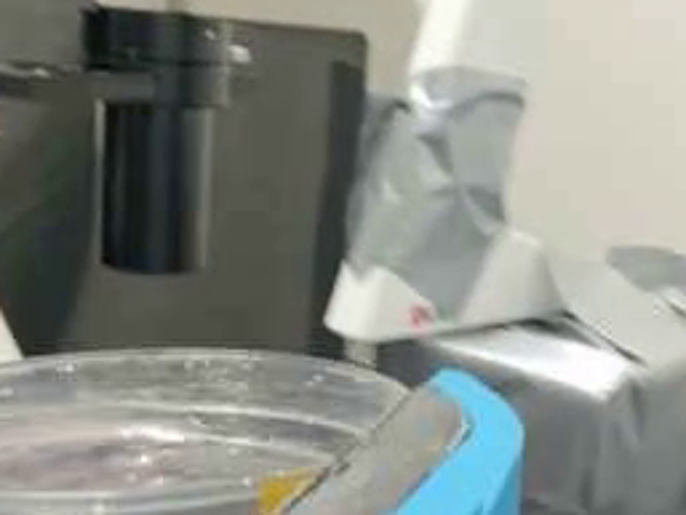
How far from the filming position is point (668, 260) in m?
0.47

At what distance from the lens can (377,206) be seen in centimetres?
37.1

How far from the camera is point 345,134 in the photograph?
4.072 feet

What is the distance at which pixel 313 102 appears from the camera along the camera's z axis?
1187 mm

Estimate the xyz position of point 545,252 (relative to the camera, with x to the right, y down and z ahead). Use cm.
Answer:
(7.0, -0.2, 41.4)

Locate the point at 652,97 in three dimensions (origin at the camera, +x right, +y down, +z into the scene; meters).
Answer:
(0.287, -0.149, 1.099)

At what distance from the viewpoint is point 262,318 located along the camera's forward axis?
3.952 feet

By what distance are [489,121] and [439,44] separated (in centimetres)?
2.9

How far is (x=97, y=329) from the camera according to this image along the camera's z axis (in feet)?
3.43

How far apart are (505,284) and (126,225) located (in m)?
0.16

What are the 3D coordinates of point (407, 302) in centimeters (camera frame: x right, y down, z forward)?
(2.0, 1.4, 37.5)

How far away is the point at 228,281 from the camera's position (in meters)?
1.15

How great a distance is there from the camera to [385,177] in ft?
1.22

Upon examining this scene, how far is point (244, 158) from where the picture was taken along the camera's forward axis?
1.14 m
